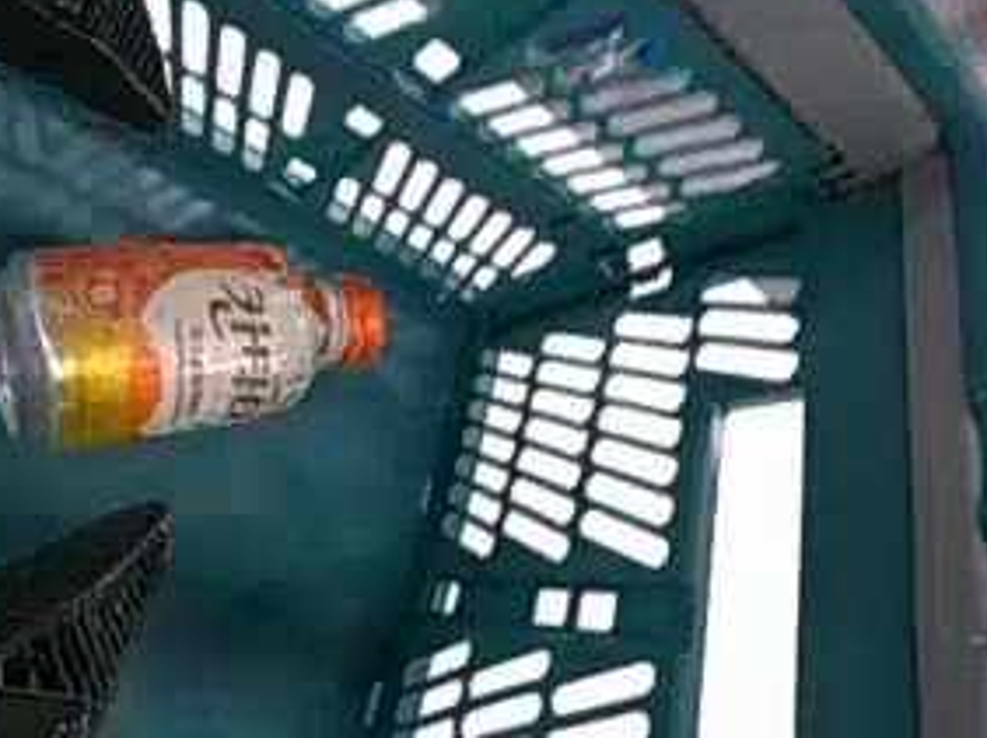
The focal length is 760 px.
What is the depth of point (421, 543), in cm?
34.9
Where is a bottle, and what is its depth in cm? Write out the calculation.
Position in the image: (155, 341)
Edges: (179, 247), (196, 429)
Span in the image = √((196 - 179)² + (429 - 247)²) = 183 px
True span ≈ 6.0 cm
Distance from the camera = focal length × true span / span in the image = 760 × 6.0 / 183 = 24.9 cm
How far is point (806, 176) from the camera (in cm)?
24.7
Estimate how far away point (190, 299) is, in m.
0.242
